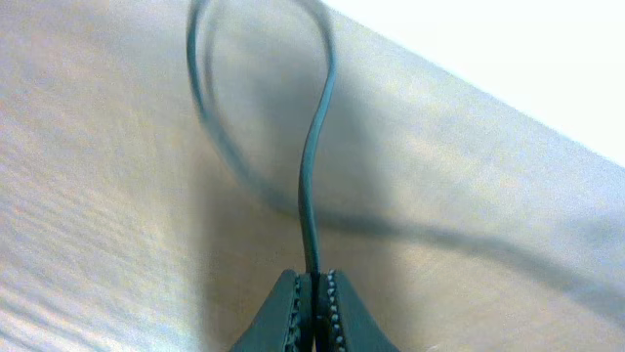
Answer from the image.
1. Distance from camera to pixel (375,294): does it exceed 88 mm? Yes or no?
yes
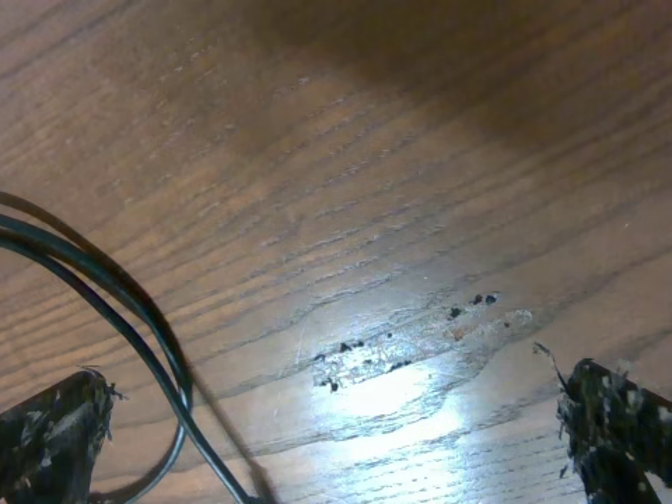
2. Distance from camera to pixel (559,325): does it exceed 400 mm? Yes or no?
no
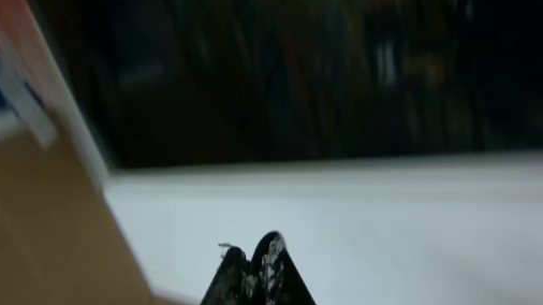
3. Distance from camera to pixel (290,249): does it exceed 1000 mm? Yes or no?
no
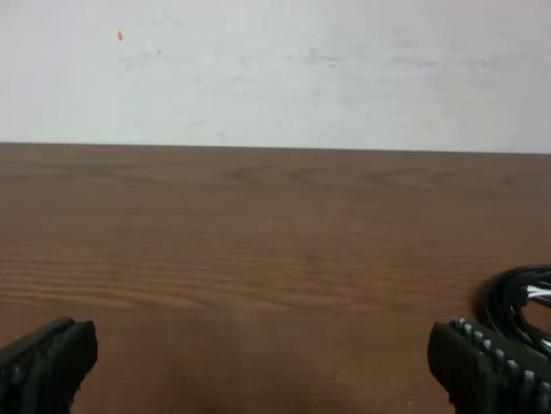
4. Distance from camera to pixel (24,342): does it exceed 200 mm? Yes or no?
no
